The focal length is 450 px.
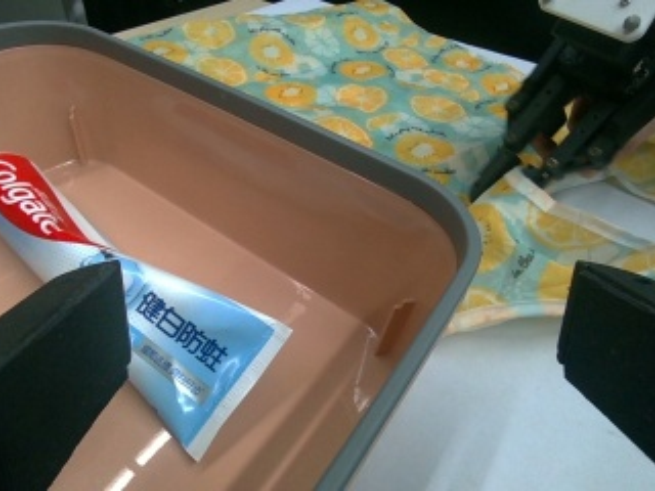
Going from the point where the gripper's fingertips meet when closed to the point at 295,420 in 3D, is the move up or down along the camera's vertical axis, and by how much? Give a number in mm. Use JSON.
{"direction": "down", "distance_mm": 67}

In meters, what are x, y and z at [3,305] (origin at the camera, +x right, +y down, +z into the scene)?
(-0.157, 0.029, 0.205)

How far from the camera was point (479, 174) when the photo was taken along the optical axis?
1.017ft

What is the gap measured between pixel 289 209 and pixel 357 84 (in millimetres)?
233

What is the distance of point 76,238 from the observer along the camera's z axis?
0.19 metres

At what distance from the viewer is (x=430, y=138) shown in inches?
14.18

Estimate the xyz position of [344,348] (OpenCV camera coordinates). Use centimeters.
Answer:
(0.8, 5.0, 21.5)

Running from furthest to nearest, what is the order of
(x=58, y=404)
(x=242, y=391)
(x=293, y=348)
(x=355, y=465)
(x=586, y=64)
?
(x=586, y=64)
(x=293, y=348)
(x=242, y=391)
(x=355, y=465)
(x=58, y=404)

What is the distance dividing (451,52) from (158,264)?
0.39m

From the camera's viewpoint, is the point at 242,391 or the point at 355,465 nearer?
the point at 355,465

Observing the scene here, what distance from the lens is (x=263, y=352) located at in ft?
0.57

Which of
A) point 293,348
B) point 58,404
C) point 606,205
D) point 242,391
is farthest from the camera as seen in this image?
point 606,205

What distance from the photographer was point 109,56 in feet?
0.77

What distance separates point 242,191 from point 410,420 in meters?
0.14

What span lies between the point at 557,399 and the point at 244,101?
20.1cm

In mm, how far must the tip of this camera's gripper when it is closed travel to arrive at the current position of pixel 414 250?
77

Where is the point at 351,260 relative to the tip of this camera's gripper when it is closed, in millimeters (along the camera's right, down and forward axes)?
(8, 0, 96)

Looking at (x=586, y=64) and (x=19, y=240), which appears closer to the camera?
(x=19, y=240)

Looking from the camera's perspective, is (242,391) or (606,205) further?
(606,205)

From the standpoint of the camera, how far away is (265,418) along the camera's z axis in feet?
0.61

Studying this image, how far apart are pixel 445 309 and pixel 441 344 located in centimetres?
10.4

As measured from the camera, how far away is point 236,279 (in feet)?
0.77

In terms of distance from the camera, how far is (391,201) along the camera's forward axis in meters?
0.18

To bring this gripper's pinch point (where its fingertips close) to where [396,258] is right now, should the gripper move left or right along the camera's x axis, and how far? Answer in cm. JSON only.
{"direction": "right", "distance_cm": 2.6}

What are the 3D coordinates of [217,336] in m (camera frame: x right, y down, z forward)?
(-0.044, 0.036, 0.175)

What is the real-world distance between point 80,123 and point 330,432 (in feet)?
0.77

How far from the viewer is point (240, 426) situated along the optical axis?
18.3cm
